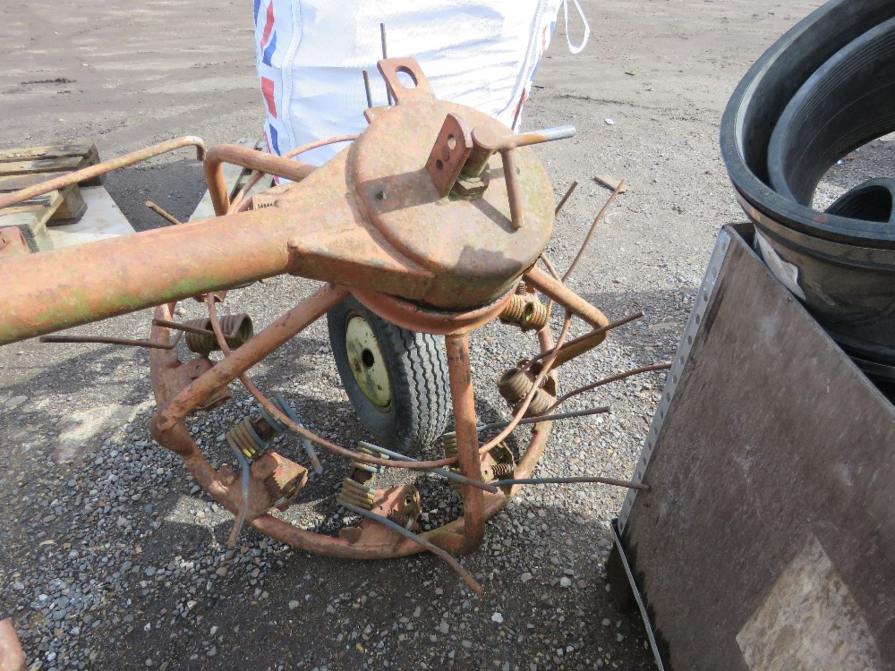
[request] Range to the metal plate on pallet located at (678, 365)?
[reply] Approx. 1.24 meters.
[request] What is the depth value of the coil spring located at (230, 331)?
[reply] Approx. 1.60 meters.
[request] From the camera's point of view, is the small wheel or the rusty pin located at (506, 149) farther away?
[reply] The small wheel.
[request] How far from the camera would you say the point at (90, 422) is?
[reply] Approx. 1.98 meters.
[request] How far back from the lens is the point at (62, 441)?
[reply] Approx. 1.91 meters.
